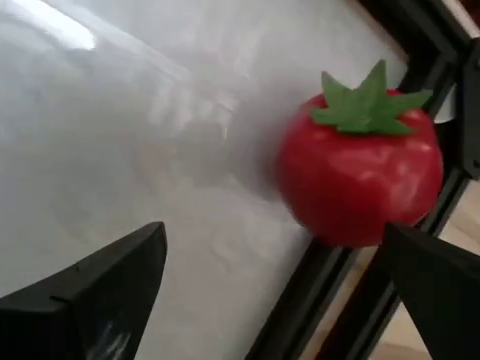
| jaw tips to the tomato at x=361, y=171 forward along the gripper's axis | 1.6 centimeters |
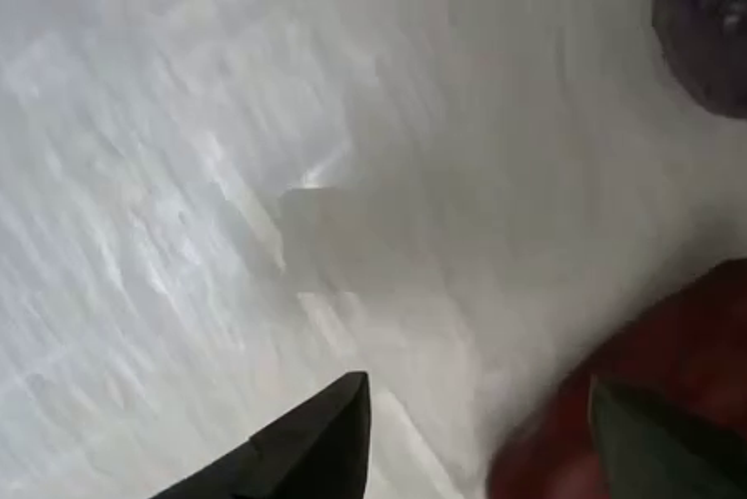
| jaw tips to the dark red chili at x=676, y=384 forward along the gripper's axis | 4.8 centimeters |
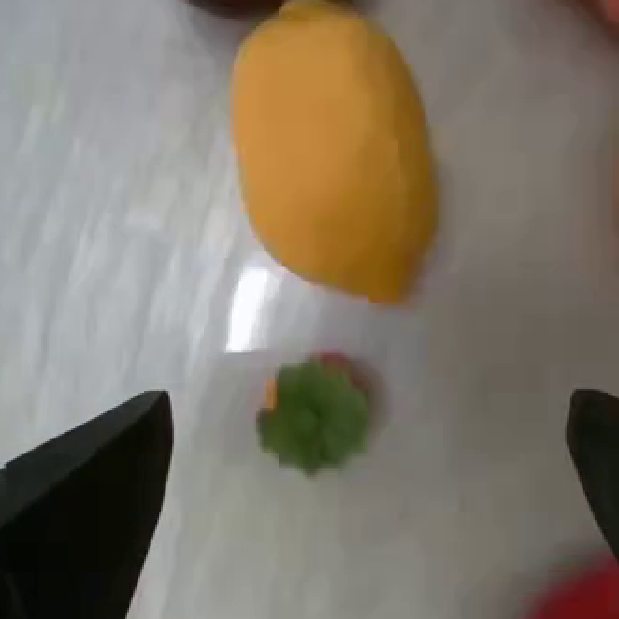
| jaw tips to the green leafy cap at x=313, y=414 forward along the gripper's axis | 5.9 centimeters |
